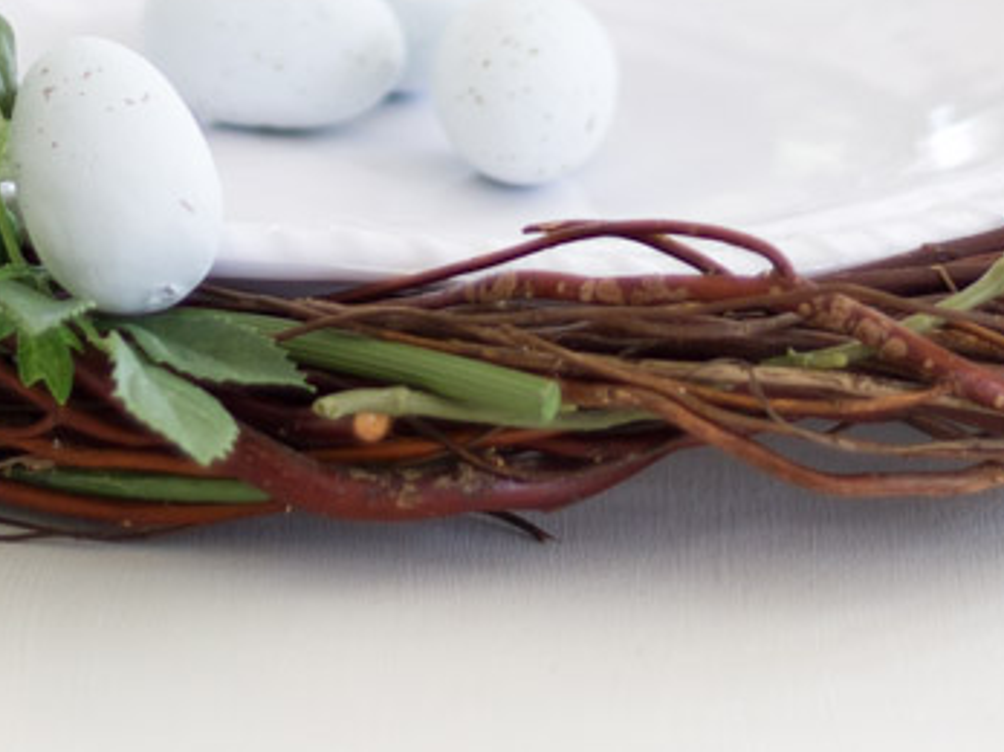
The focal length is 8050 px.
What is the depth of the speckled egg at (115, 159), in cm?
126.6
